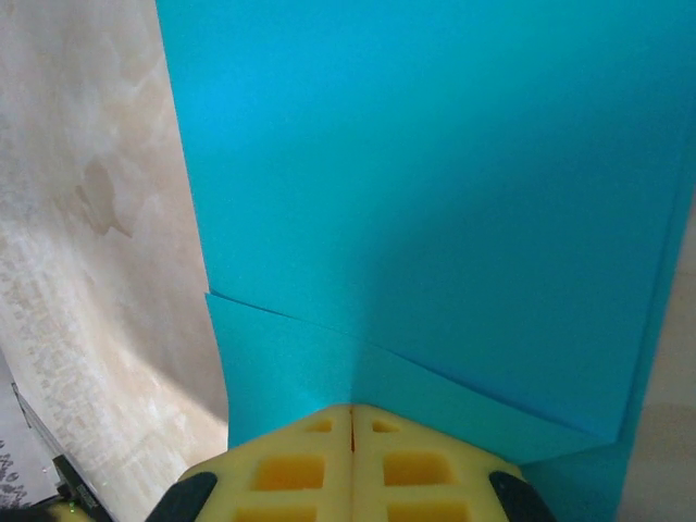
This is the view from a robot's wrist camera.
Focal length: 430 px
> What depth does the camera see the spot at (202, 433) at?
0.161 m
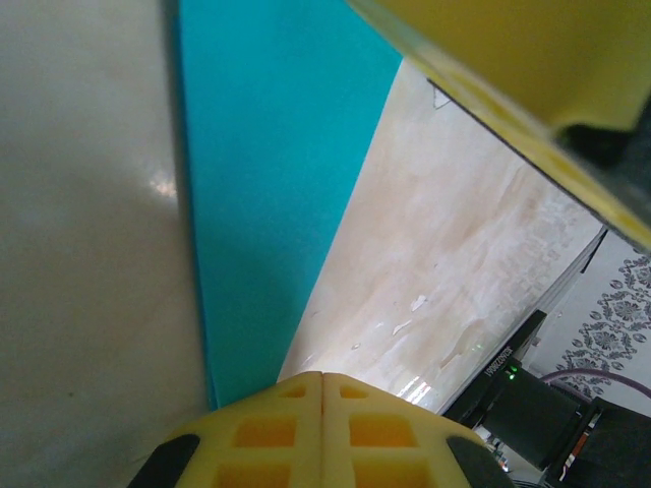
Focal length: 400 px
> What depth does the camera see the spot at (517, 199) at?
0.160 m
